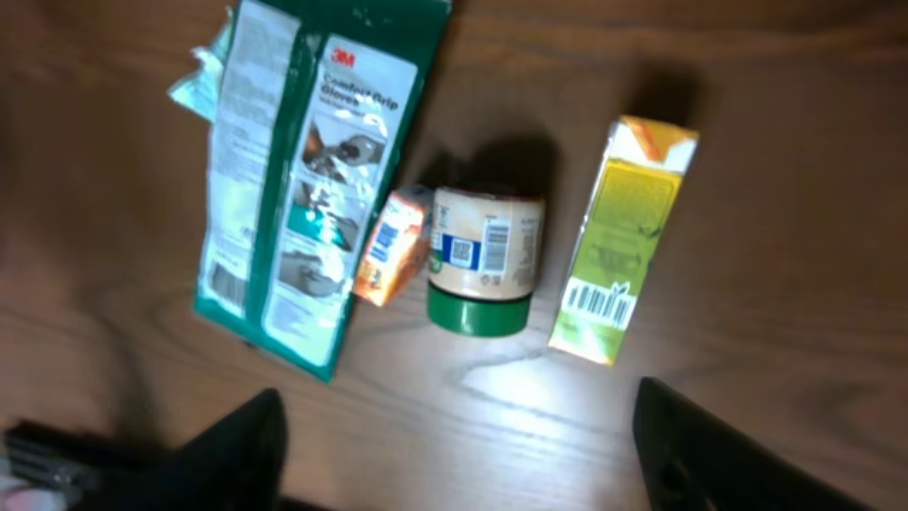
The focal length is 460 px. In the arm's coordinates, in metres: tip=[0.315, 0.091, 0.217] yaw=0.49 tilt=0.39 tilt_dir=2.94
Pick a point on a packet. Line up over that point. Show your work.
Packet: at (329, 58)
Where the gripper would land: (554, 246)
Error right in the picture ≈ -0.139 m
Error up in the picture ≈ 0.118 m
Picture right, in the arm's axes = (cos(yaw), sin(yaw)) = (cos(0.49), sin(0.49)) = (0.882, 0.471)
Picture up, in the arm's axes = (-sin(yaw), cos(yaw)) = (-0.471, 0.882)
Move = error right × picture right + error up × picture up = -0.139 × (0.882, 0.471) + 0.118 × (-0.471, 0.882) = (-0.178, 0.039) m
Goal = tip + move = (0.315, 0.091) + (-0.178, 0.039) = (0.137, 0.130) m
Distance to move = √((-0.178)² + 0.039²) = 0.182 m
Lined up to begin with (within 0.02 m)? 0.182 ≥ 0.02, so no
